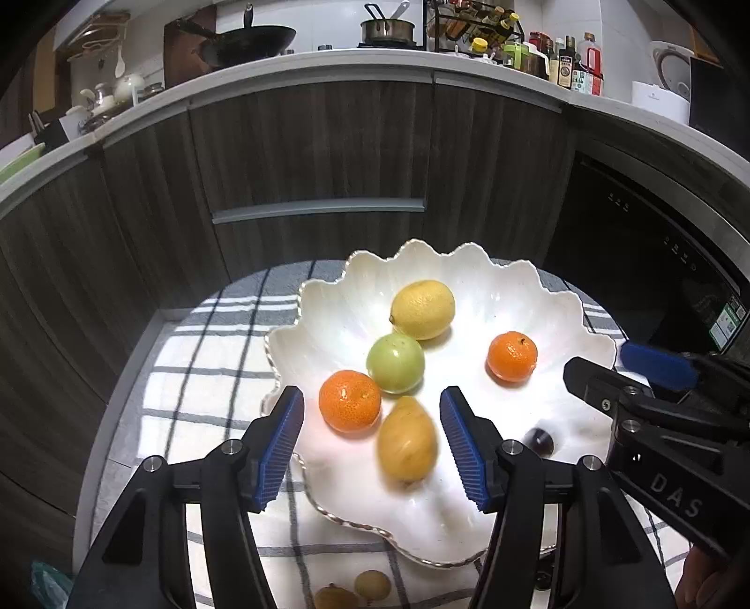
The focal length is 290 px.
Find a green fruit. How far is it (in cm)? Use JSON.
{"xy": [397, 356], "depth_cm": 21.3}
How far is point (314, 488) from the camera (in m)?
0.128
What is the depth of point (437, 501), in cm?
16.9
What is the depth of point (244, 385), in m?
0.245
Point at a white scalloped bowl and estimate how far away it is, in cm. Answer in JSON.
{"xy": [431, 521], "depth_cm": 15.2}
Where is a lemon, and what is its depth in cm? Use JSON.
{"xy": [423, 309], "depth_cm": 24.2}
